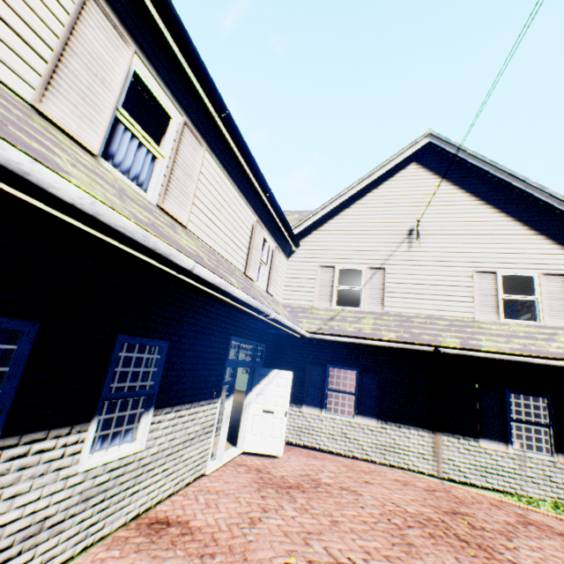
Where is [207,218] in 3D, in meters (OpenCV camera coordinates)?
(-1.48, -1.27, 5.59)

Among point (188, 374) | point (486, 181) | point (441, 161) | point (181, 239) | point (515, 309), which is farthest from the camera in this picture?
point (515, 309)

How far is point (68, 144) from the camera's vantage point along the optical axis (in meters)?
2.71

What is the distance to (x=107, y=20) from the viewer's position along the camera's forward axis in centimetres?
323

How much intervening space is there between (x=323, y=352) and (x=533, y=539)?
5.93 m

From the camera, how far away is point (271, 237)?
916cm

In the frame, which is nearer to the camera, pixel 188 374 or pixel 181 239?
pixel 181 239

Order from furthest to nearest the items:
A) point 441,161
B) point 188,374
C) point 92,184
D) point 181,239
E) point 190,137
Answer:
point 441,161, point 188,374, point 190,137, point 181,239, point 92,184

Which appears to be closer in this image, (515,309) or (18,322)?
(18,322)

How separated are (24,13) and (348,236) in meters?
9.39

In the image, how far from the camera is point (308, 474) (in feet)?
22.5

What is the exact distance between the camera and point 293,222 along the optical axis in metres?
14.2

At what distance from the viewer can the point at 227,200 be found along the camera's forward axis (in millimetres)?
6312

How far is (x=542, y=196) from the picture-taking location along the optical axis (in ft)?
28.7

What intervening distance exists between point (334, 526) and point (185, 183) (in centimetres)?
623

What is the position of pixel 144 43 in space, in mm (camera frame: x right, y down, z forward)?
(-1902, -3287, 3889)

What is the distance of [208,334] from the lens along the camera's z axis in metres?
5.84

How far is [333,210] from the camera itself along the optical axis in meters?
11.1

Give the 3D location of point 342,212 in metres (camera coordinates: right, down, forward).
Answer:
(2.34, -2.68, 10.94)

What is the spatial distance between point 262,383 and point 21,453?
5.87m

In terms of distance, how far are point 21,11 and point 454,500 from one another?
10406mm

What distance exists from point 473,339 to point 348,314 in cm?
352

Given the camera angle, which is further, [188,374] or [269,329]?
[269,329]
